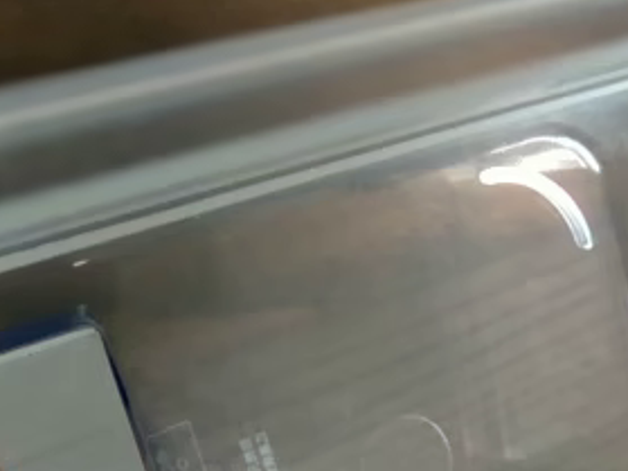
depth of the container at (264, 118) - 5.4 inches
point (451, 163) z distance from camera - 5.9 inches
distance from the container at (264, 118) to point (462, 336) - 2.3 inches
point (413, 61)–point (84, 93) distance - 2.5 inches
lens-to-point (525, 129) distance - 6.1 inches
sensor-to-point (462, 336) distance - 5.9 inches
front-most of point (84, 93), point (413, 61) - point (84, 93)
